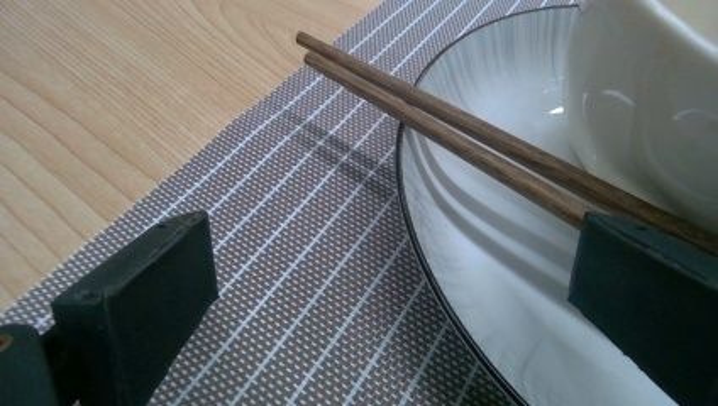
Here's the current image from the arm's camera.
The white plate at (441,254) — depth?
10.3 cm
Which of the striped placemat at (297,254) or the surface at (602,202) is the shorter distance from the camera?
the surface at (602,202)
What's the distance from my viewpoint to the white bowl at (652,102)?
8.1 cm
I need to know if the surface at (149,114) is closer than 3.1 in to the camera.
no
